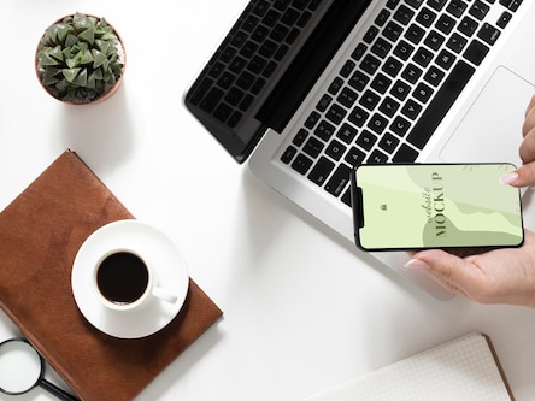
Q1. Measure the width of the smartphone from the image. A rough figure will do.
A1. approx. 7 cm

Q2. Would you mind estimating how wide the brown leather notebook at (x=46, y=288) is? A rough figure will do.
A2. approx. 15 cm

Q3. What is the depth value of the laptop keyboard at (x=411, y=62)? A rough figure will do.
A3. approx. 112 cm

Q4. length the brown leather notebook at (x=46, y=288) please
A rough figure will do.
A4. approx. 22 cm

